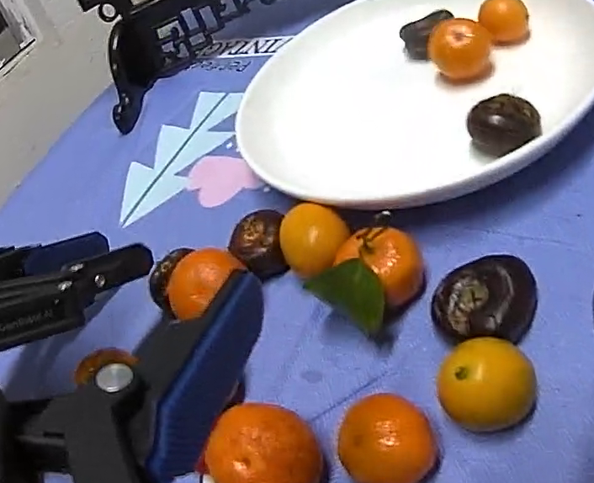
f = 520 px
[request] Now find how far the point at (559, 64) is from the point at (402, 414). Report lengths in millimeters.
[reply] Estimated: 243 millimeters.
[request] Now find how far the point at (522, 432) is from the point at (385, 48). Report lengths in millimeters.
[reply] Estimated: 311 millimeters.
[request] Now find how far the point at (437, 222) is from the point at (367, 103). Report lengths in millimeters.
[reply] Estimated: 124 millimeters.
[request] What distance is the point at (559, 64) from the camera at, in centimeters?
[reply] Maybe 28.5 centimeters.
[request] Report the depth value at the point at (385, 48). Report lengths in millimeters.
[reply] 385 millimeters, roughly.
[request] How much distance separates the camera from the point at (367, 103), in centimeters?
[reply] I'd estimate 34.8 centimeters.
